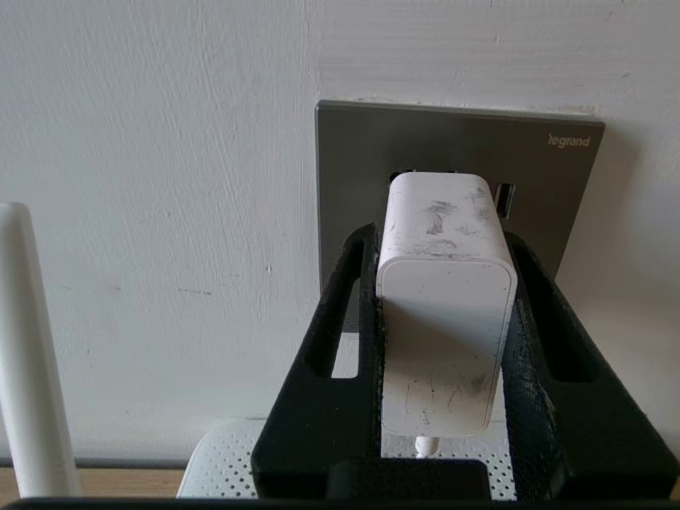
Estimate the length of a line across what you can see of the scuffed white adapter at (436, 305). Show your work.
Physical span ≈ 2.8 cm
Edges: (380, 303), (512, 308)
Span in pixels = √((512 − 380)² + (308 − 303)²) = 132 px
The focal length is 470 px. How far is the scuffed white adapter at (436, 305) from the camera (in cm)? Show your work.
Depth = focal length × physical span ÷ span in pixels = 470 × 2.8 ÷ 132 = 10.0 cm
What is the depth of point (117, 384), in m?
0.212
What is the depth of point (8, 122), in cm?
14.7
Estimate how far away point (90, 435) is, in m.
0.231
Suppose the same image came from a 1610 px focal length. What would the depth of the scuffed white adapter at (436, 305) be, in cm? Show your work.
Depth = focal length × physical span ÷ span in pixels = 1610 × 2.8 ÷ 132 = 34.2 cm
